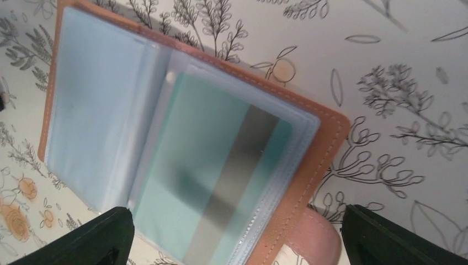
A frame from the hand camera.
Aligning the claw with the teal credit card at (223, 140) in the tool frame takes 0.7 cm left and 2.7 cm up.
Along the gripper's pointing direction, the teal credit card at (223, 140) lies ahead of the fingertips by 1.7 cm.
